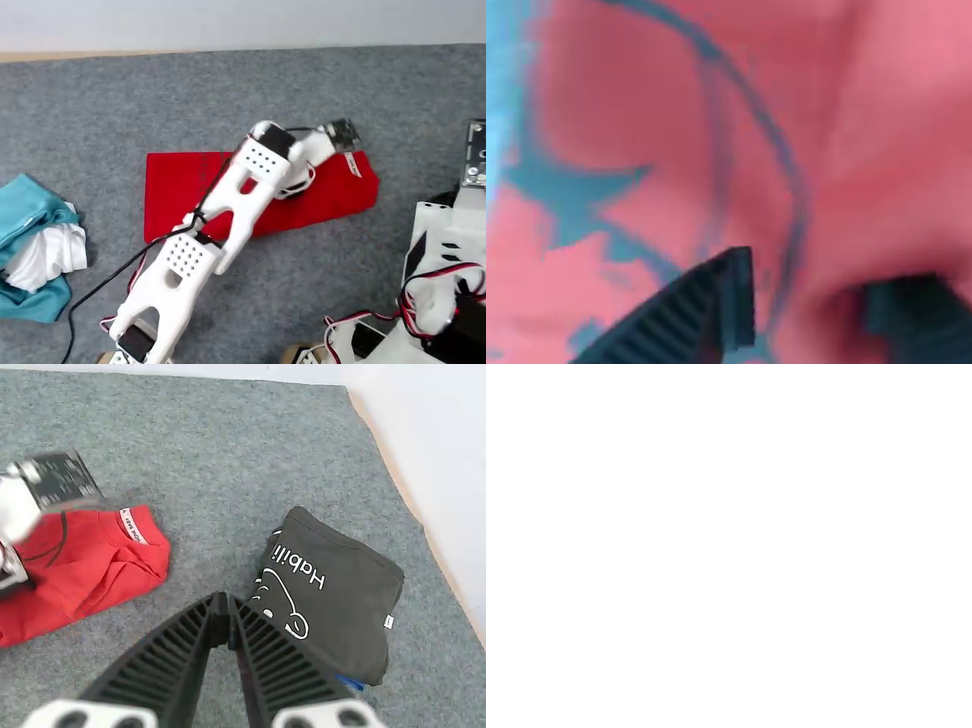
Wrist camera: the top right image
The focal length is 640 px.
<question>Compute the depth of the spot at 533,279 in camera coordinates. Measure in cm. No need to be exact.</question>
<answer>It's 16 centimeters away.</answer>
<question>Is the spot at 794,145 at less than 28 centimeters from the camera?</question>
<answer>Yes</answer>
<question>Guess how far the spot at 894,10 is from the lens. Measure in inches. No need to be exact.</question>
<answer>Estimated at 5 inches.</answer>
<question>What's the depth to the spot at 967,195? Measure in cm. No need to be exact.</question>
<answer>Approximately 12 centimeters.</answer>
